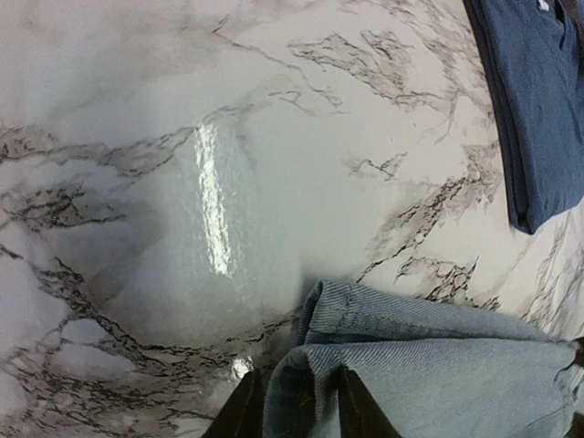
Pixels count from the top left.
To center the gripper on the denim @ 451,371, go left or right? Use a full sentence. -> Relative to the gripper, the denim @ 451,371 is on the right.
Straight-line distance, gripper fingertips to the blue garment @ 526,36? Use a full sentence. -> The distance separating the blue garment @ 526,36 from the fingertips is 28.6 cm.
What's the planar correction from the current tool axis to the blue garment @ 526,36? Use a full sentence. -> The alignment correction needed for the blue garment @ 526,36 in the gripper frame is 18.3 cm to the right and 15.5 cm up.
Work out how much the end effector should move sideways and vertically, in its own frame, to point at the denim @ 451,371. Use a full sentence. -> The in-plane displacement from the gripper axis to the denim @ 451,371 amounts to 8.8 cm to the right and 5.2 cm down.
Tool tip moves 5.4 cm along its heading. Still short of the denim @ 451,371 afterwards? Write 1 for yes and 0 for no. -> 0
